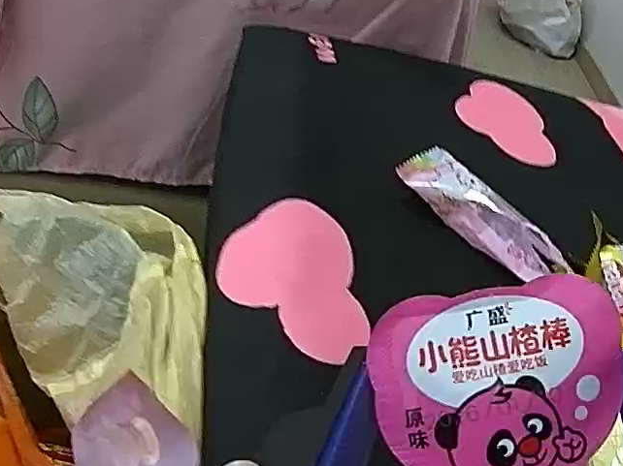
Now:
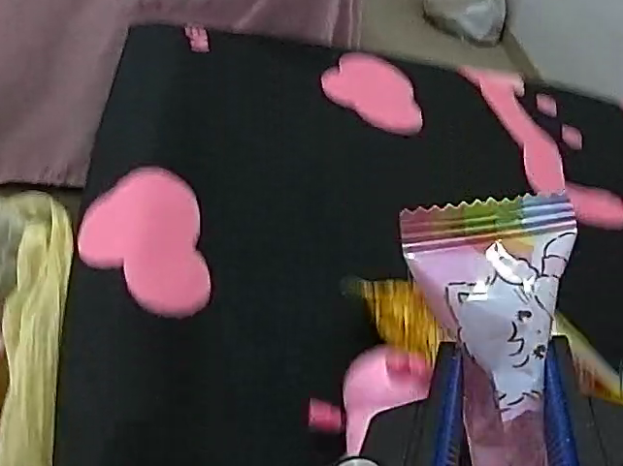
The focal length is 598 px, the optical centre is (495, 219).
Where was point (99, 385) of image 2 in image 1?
[257, 444]
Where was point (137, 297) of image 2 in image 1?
[296, 346]
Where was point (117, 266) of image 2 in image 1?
[269, 309]
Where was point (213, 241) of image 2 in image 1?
[366, 282]
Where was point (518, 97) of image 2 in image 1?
out of view
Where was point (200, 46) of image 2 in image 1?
[327, 57]
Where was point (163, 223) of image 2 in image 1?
[313, 261]
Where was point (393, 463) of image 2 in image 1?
on the gripper
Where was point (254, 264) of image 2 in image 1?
hidden
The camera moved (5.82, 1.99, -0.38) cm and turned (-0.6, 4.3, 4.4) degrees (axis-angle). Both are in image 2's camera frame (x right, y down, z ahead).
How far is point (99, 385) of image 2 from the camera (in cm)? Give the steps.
Match in image 1: (257, 444)
Lens distortion: too large to triangulate
Depth by eye ≈ 17.9 cm
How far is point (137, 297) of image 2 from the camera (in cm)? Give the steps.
Match in image 1: (296, 346)
Lens distortion: too large to triangulate
Depth by eye ≈ 21.0 cm
